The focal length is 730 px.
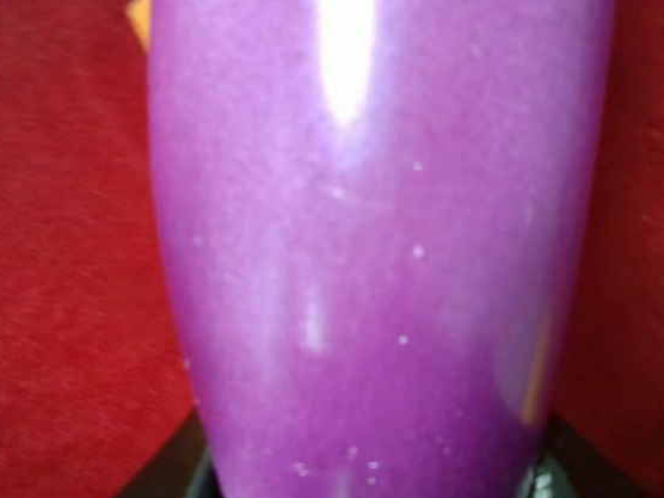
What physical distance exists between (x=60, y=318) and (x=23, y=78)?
77mm

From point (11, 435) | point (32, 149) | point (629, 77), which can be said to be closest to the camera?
point (629, 77)

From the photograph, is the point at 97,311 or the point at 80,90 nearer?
the point at 80,90

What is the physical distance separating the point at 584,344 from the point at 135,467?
0.514ft

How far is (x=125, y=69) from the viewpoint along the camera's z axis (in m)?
0.217

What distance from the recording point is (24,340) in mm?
247

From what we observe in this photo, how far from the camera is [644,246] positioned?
21.8 centimetres

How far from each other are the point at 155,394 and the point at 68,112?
3.78 inches

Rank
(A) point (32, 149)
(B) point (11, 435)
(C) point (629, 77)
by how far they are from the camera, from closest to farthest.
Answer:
(C) point (629, 77) → (A) point (32, 149) → (B) point (11, 435)

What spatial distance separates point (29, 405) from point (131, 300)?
56 mm

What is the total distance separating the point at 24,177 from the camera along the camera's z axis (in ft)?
0.755

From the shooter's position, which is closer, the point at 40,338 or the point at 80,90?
the point at 80,90

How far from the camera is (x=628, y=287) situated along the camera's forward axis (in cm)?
22.2

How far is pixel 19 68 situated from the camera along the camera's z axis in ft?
0.723

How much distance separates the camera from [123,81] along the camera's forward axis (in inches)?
8.60

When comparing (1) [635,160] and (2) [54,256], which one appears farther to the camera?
(2) [54,256]

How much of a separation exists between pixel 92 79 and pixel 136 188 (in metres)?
0.034

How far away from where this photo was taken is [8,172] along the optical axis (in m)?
0.230

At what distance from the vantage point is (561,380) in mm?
233

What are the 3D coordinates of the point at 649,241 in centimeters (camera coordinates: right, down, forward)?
(9.5, -0.2, 21.8)

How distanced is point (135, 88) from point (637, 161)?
0.149 m

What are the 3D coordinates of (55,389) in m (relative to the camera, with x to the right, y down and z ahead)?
(-0.094, 0.048, 0.251)

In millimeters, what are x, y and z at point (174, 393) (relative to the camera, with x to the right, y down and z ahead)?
(-53, 49, 247)
